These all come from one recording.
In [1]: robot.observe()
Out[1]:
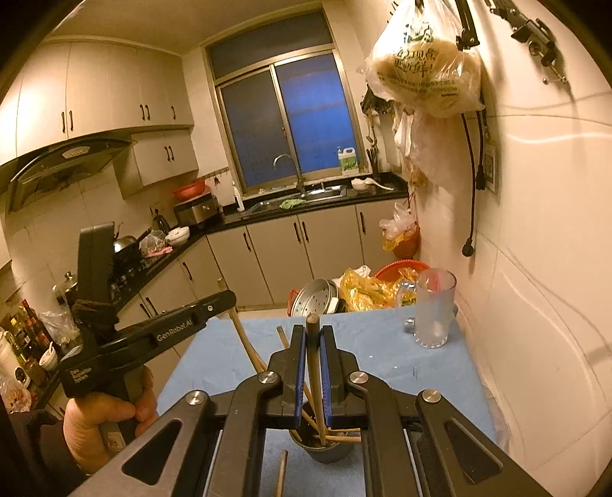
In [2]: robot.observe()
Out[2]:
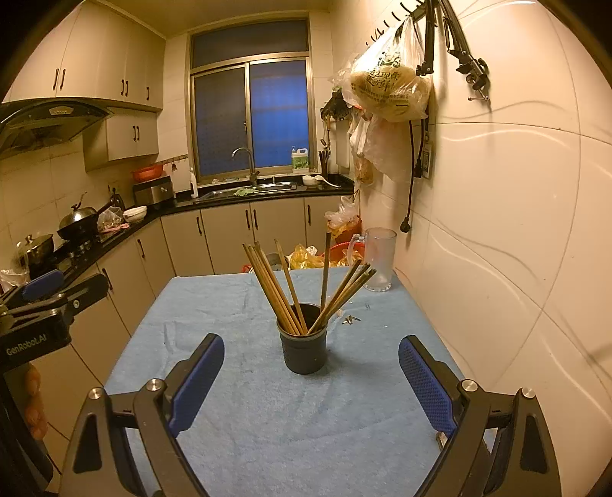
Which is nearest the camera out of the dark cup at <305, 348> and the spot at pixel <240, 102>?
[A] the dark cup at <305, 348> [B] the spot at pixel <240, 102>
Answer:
[A]
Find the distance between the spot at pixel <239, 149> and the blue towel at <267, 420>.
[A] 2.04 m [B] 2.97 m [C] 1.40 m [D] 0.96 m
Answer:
[A]
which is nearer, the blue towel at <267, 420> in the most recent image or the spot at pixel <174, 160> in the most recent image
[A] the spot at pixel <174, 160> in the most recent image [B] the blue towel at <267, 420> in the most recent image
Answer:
[B]
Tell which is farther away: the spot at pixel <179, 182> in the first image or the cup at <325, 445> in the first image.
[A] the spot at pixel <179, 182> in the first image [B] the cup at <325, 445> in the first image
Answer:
[A]
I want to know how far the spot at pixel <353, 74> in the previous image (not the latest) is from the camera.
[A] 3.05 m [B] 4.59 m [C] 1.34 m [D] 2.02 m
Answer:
[C]
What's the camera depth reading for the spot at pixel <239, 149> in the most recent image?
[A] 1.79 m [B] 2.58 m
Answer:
[A]
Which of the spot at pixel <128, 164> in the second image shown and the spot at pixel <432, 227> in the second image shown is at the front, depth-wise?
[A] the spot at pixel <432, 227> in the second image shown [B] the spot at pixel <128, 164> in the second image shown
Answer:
[A]
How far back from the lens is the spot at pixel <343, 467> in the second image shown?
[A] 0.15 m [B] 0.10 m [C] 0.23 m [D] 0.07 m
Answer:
[C]
